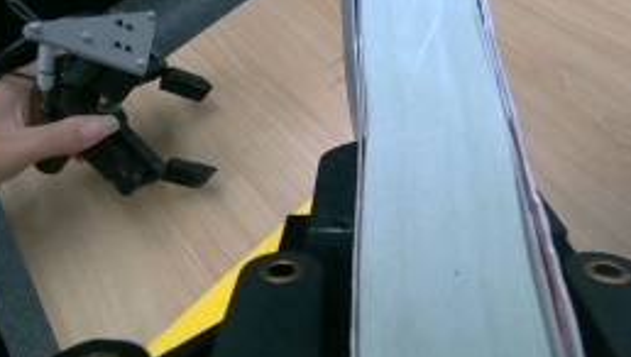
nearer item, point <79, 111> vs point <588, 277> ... Point <588, 277>.
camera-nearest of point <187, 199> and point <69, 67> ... Point <69, 67>.
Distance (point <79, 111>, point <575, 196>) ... 346 mm.
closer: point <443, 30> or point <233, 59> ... Point <443, 30>.
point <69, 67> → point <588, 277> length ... 366 mm.
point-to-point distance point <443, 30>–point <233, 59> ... 446 mm.
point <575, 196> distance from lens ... 347 mm.
